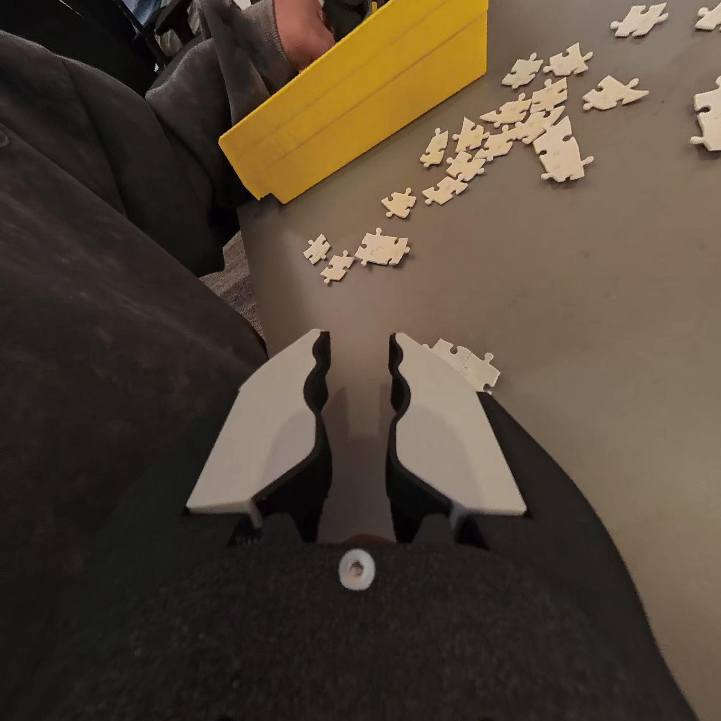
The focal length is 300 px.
Camera-to-point [204, 309] range? Report lengths in centimetres.
28.8

Can you measure point [297, 255] to point [204, 309]? Report lengths in centimetres.
12.5

Between point [249, 540] and point [708, 19], how much farther out is the latter? Report lengths in centimetres.
16.3

What's the distance from my viewpoint to point [46, 444]? Report lengths in centimetres.
15.7

Could you figure out which of point [297, 255] and point [120, 284] is farther away?
point [297, 255]

What's the depth to point [338, 57]? Report lengths in centimetres.
27.2

Point [338, 57] to point [46, 444], how far? Report lengths in centimetres.
36.6

